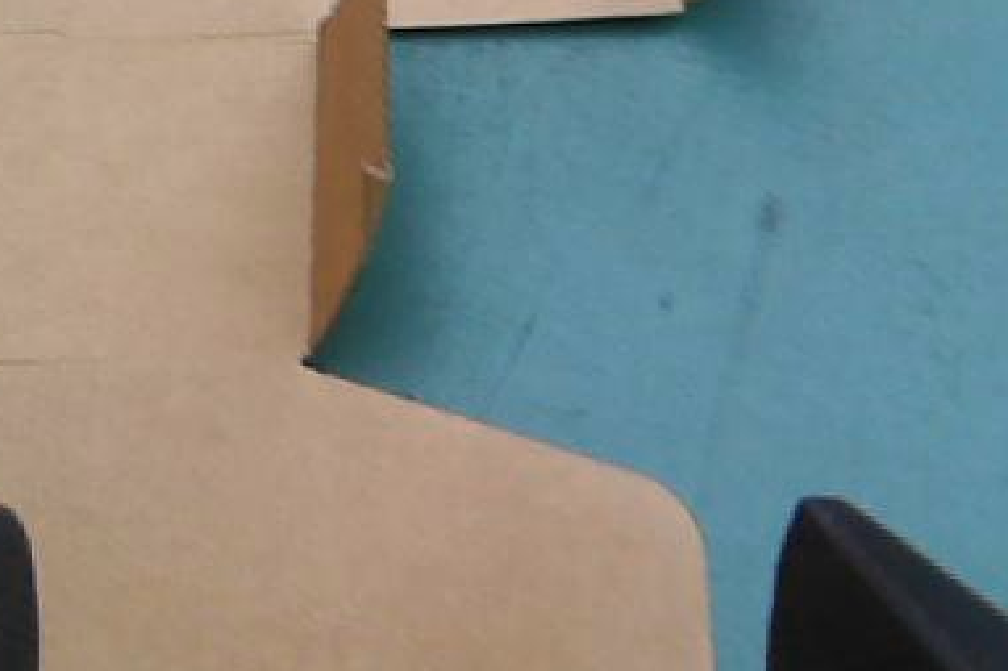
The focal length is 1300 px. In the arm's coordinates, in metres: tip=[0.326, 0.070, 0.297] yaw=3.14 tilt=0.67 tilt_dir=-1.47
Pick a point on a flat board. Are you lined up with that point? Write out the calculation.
Flat board: at (67, 577)
Where the gripper would land if lowered vertically: (444, 640)
Gap right in the image ≈ -0.096 m
Gap up in the image ≈ 0.014 m
Image right, in the arm's axes = (cos(yaw), sin(yaw)) = (cos(3.14), sin(3.14)) = (-1.000, 0.002)
Image up, in the arm's axes = (-sin(yaw), cos(yaw)) = (-0.002, -1.000)
Move = gap right · image right + gap up · image up = -0.096 · (-1.000, 0.002) + 0.014 · (-0.002, -1.000) = (0.096, -0.014) m
Target = tip + move = (0.326, 0.070) + (0.096, -0.014) = (0.422, 0.056) m
Length of the move = √(0.096² + (-0.014)²) = 0.097 m
Lined up (within 0.02 m)? 0.097 ≥ 0.02, so no
